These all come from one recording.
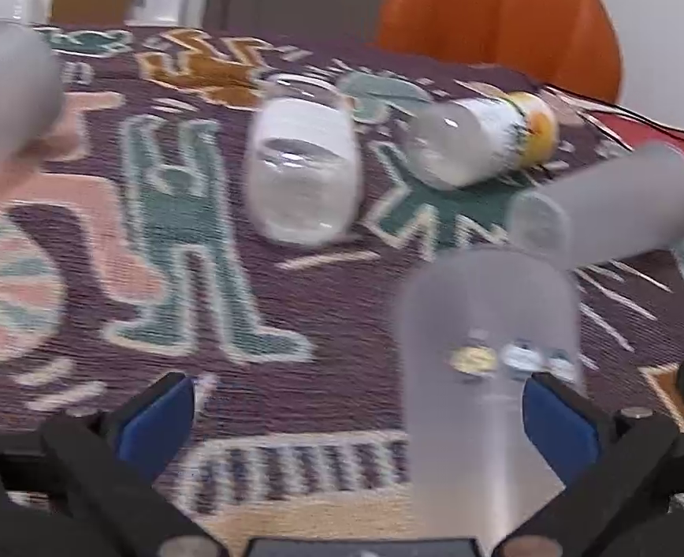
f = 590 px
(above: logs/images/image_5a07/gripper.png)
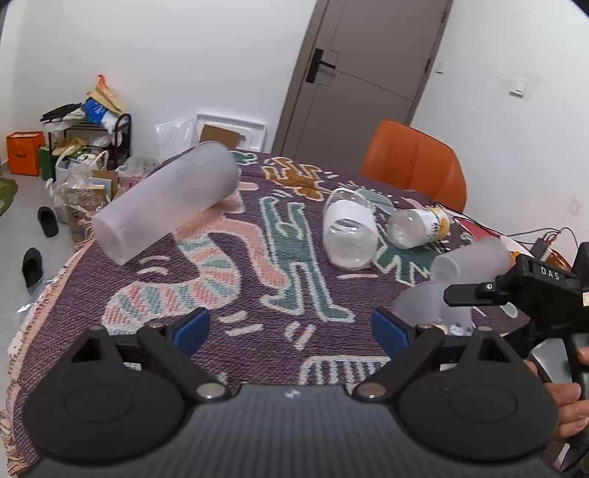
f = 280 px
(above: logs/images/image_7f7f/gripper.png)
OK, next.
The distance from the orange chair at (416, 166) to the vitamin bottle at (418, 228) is 0.65 m.
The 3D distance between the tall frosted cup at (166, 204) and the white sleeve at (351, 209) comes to 0.22 m.
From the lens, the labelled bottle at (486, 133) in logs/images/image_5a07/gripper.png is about 0.39 m away.
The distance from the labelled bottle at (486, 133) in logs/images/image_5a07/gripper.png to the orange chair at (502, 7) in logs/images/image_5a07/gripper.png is 0.65 m.
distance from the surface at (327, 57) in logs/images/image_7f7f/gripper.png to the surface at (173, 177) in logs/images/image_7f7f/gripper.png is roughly 1.60 m
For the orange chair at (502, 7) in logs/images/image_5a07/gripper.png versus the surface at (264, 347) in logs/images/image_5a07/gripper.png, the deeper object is the orange chair at (502, 7) in logs/images/image_5a07/gripper.png.
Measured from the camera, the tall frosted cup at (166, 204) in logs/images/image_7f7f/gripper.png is 0.27 m away.
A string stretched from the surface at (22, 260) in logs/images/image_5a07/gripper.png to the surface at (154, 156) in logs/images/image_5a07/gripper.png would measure 0.13 m.
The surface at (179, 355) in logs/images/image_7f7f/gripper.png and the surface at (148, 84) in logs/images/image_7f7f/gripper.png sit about 1.90 m from each other.
